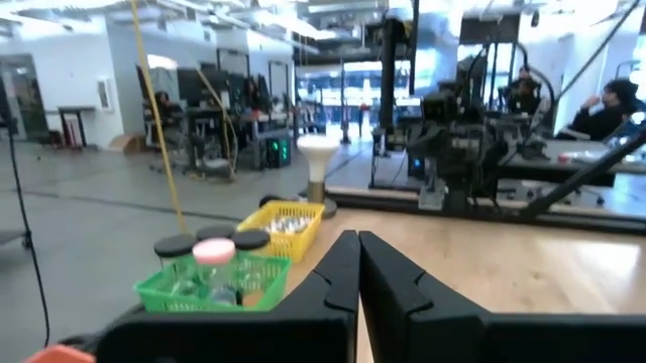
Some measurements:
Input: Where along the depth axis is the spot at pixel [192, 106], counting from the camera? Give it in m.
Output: 4.34 m
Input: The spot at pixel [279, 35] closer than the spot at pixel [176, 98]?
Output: No
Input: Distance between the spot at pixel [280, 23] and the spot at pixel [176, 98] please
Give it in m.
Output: 1.94 m
